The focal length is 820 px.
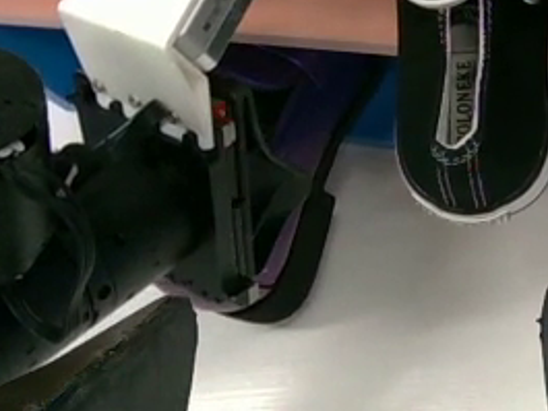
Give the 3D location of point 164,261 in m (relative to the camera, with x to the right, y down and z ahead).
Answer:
(-0.040, 0.021, 0.317)

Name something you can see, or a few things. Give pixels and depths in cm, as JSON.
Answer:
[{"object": "sneakers", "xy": [458, 56], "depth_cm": 29.3}]

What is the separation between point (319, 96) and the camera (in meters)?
0.44

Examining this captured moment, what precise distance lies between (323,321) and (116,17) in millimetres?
257

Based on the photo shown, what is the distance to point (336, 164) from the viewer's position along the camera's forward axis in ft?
1.70

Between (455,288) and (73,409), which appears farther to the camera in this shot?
(455,288)

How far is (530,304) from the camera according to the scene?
447 millimetres

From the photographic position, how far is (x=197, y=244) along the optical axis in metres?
0.33

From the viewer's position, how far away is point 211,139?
30.9 cm

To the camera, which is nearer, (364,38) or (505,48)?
(505,48)

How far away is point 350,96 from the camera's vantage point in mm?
454

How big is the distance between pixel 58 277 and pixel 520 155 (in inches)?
6.45

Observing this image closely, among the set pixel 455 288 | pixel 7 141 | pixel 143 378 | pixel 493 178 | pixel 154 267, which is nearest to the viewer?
pixel 143 378

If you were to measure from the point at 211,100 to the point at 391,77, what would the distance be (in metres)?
0.22

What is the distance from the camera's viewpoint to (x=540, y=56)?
1.009 ft

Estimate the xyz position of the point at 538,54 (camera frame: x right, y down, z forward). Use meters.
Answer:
(0.103, -0.059, 0.307)

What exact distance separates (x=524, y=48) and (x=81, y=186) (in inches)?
6.62

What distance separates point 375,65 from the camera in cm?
47.1
